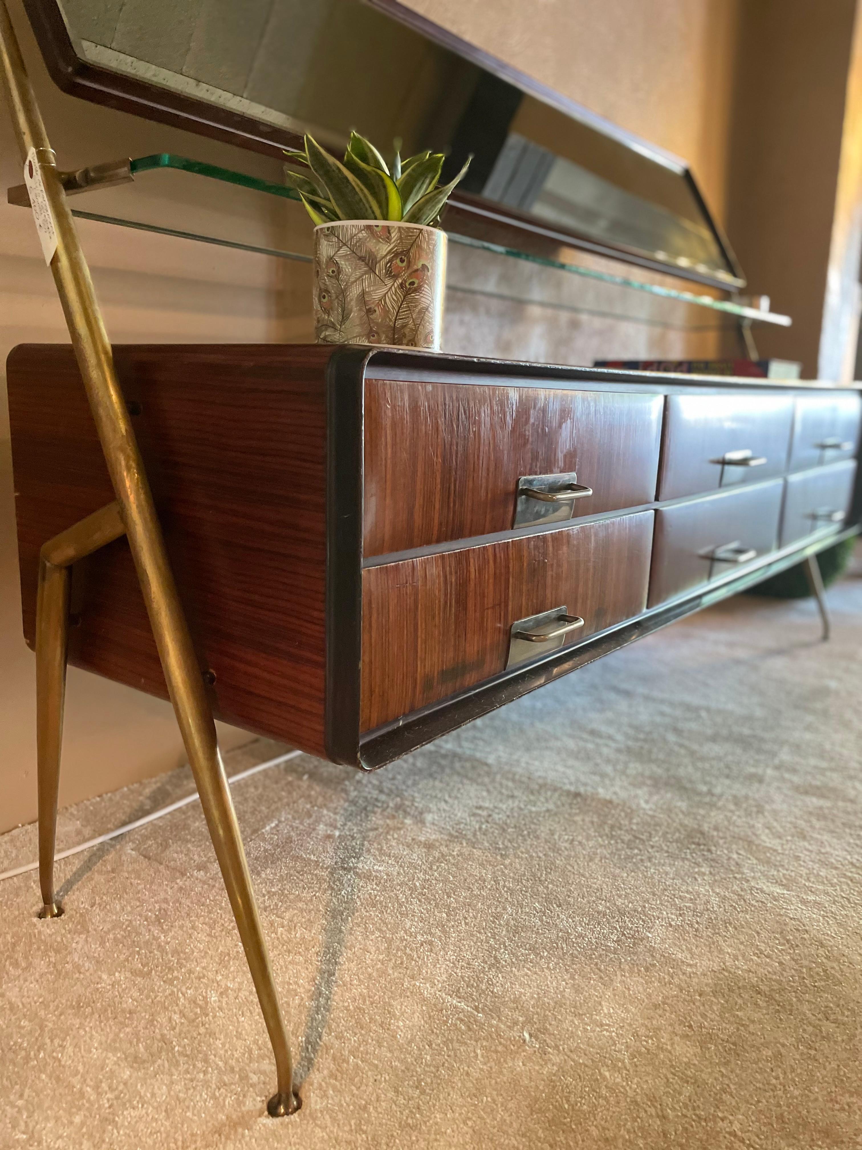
how far away is the paper price tag from the camera in this shot
Measure in millimeters. Return JSON.
=> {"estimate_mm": 963}
how far away is the point at (317, 600) from the camera in this shot
Measure in millimeters. Return JSON.
=> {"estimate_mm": 896}
how far away is the ceramic planter at (379, 284) from the camera in this shot
Measure in millimeters. Return JSON.
=> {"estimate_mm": 1016}
